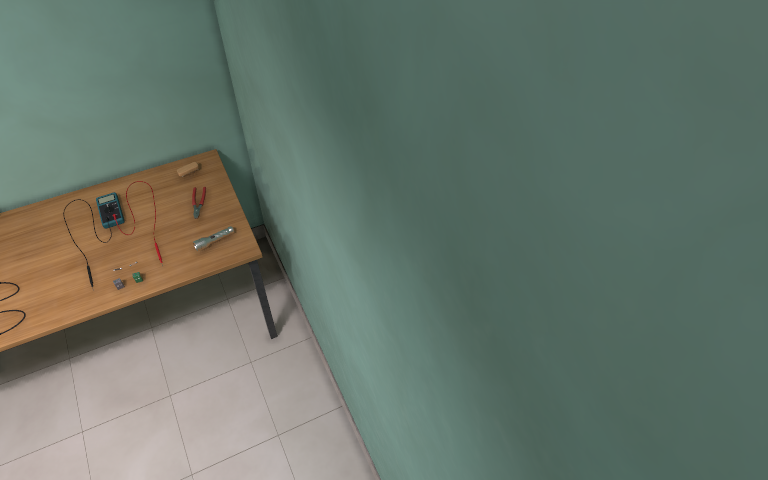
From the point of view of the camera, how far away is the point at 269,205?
2.668m

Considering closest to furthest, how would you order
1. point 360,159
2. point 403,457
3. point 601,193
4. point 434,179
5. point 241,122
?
point 601,193 < point 434,179 < point 360,159 < point 403,457 < point 241,122

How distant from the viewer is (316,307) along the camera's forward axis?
7.841ft

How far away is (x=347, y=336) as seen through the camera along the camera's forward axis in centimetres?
192.7

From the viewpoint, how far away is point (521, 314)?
0.700 m

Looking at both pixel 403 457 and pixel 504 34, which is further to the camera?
pixel 403 457

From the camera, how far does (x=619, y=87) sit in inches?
16.81

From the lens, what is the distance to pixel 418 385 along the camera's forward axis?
1280 mm

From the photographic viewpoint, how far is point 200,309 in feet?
9.715

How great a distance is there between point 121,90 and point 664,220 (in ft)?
7.291

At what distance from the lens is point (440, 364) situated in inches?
42.31

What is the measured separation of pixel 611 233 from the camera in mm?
493

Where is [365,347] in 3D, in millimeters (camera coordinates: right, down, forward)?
(-56, 324, 1701)

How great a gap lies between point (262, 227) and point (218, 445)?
1179mm

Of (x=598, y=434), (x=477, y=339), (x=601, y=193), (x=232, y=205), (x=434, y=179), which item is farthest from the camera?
(x=232, y=205)

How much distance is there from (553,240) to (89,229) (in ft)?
7.252

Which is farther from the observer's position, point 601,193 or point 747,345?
point 601,193

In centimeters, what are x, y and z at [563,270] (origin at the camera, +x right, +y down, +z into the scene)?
(18.5, 3.1, 58.1)

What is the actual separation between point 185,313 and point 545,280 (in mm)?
2642

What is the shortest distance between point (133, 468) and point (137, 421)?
0.689 feet

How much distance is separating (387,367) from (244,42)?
1.110 m

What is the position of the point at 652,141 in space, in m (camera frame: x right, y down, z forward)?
(0.198, -0.072, 0.416)

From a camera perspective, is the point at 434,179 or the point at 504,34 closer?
the point at 504,34
